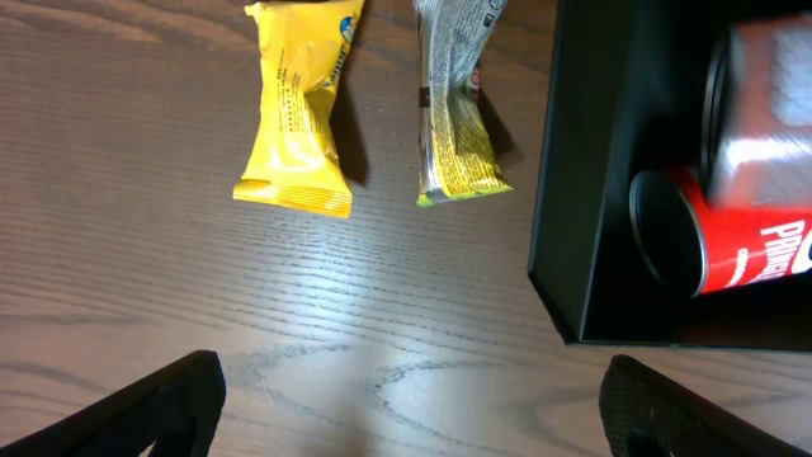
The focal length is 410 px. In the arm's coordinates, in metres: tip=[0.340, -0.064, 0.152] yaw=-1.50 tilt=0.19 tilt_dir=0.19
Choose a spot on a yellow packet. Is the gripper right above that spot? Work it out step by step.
Yellow packet: at (292, 178)
Where the gripper would land: (414, 214)
Gap right in the image ≈ -0.064 m
Gap up in the image ≈ 0.026 m
Image right, in the arm's axes = (cos(yaw), sin(yaw)) = (cos(-1.50), sin(-1.50)) = (0.071, -0.997)
Image up, in the arm's axes = (-sin(yaw), cos(yaw)) = (0.997, 0.071)
Move = gap right × image right + gap up × image up = -0.064 × (0.071, -0.997) + 0.026 × (0.997, 0.071) = (0.021, 0.066) m
Goal = tip + move = (0.340, -0.064) + (0.021, 0.066) = (0.361, 0.002) m
Distance to move = √(0.021² + 0.066²) = 0.069 m
Lined up (within 0.02 m)? 0.069 ≥ 0.02, so no
